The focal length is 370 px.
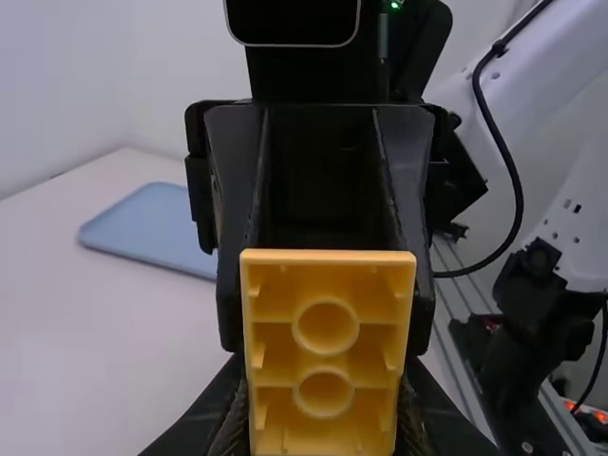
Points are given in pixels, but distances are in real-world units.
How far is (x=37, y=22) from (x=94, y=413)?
0.603 metres

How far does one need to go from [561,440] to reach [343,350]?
450 mm

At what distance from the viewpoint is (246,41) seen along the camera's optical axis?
12.2 cm

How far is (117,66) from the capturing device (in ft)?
2.641

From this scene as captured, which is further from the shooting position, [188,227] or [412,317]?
[188,227]

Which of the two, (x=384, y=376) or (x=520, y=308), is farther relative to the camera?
(x=520, y=308)

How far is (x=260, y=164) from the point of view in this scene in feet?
0.323

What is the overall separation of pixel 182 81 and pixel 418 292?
894mm

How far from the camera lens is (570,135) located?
78.7 cm

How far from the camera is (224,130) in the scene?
0.111 meters

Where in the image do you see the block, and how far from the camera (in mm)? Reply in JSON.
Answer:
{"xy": [324, 357], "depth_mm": 69}

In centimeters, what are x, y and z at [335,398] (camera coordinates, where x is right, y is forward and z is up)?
(0.4, 6.9, -3.1)

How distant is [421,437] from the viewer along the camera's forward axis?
0.197 feet

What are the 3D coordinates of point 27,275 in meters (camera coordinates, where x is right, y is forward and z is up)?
(-0.335, 0.431, -0.052)

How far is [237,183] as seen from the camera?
93 millimetres

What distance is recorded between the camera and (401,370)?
0.226 ft

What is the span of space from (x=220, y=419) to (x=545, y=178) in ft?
3.143

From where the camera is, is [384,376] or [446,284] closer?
[384,376]
